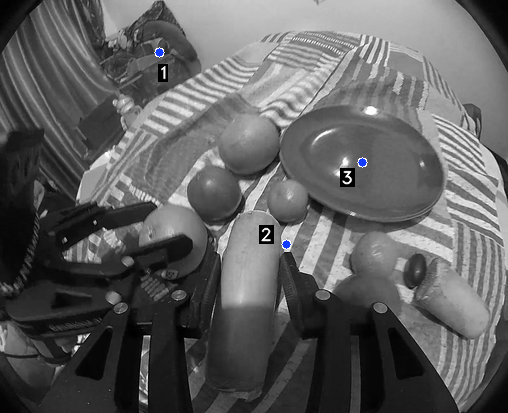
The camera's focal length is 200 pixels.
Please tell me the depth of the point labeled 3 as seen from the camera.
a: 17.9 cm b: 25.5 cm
a
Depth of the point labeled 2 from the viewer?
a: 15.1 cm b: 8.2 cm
a
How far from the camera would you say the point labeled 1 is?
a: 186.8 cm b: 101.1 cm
b
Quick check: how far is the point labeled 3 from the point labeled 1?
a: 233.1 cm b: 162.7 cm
b
